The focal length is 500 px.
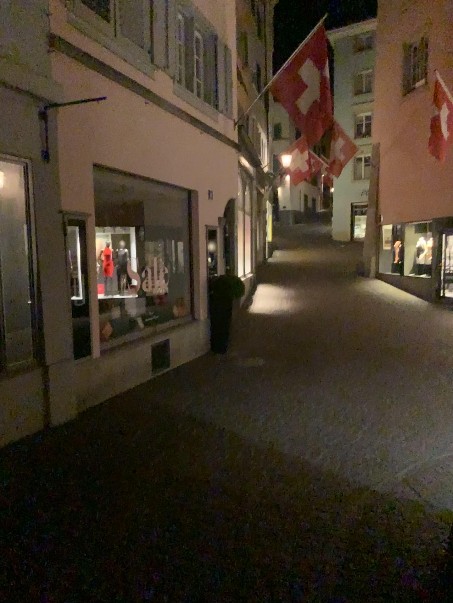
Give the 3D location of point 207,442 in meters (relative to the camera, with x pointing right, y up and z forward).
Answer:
(-0.16, -1.33, 4.54)

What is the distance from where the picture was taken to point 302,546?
117 inches

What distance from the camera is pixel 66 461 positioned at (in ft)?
12.9

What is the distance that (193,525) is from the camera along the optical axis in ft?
10.3

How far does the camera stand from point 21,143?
14.4 feet

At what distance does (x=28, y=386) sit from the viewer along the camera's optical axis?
4.49m

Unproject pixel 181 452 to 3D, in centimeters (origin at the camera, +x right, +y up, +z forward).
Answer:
(-37, -134, 428)

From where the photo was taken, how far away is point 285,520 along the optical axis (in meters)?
3.27

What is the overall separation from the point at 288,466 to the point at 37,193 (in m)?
3.27

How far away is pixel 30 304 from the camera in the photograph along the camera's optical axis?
457 centimetres

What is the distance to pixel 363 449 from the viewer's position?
4637 mm

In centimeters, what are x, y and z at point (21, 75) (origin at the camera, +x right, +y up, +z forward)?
(-175, 189, 433)

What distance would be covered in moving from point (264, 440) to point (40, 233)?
2.83 m

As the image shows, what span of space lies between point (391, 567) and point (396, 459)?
182cm

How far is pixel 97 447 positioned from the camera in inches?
167
